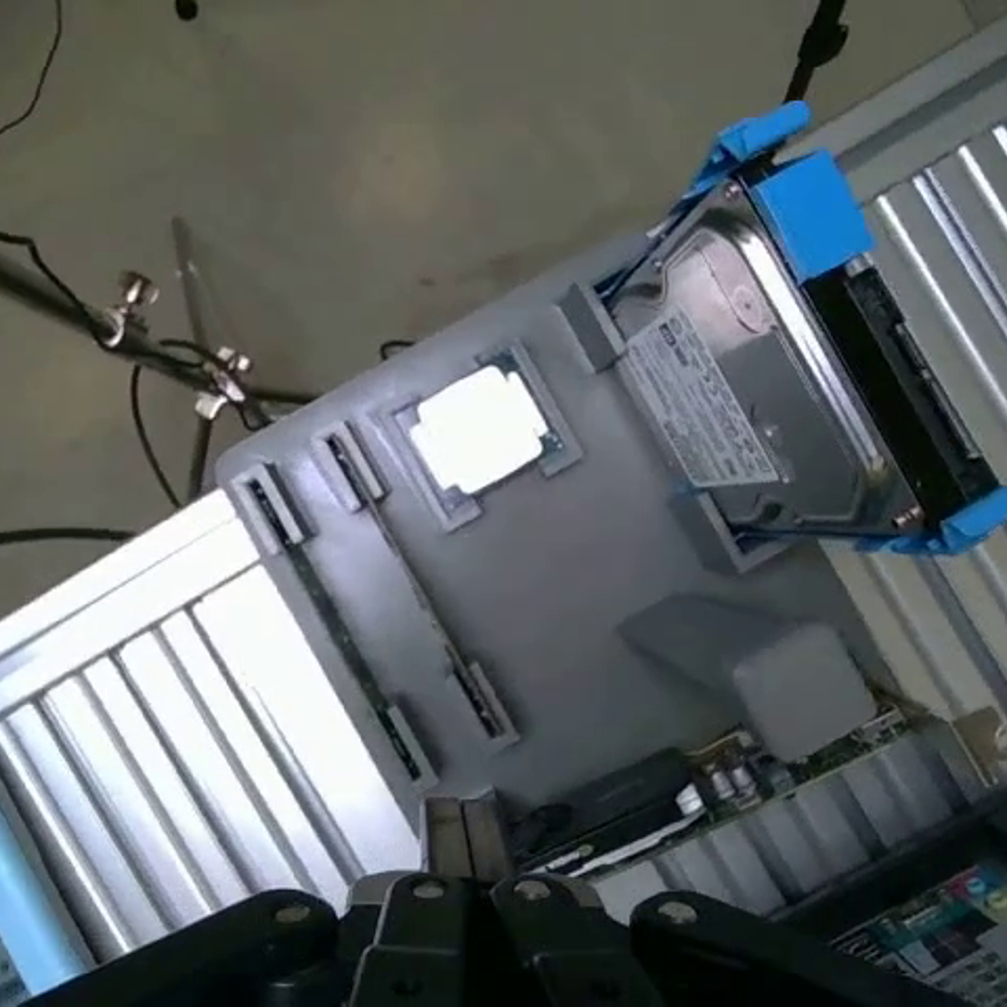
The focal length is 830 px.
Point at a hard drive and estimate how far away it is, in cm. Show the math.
Pixel: (752, 368)
Edges: (686, 216), (871, 536)
Size in the image = sqrt((871 - 686)**2 + (536 - 216)**2) = 370 px
Actual size ~ 10.0 cm
Depth = focal length * actual size / size in the image = 830 * 10.0 / 370 = 22.4 cm
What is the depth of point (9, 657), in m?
0.36
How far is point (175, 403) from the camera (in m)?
1.19
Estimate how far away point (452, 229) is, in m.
1.19
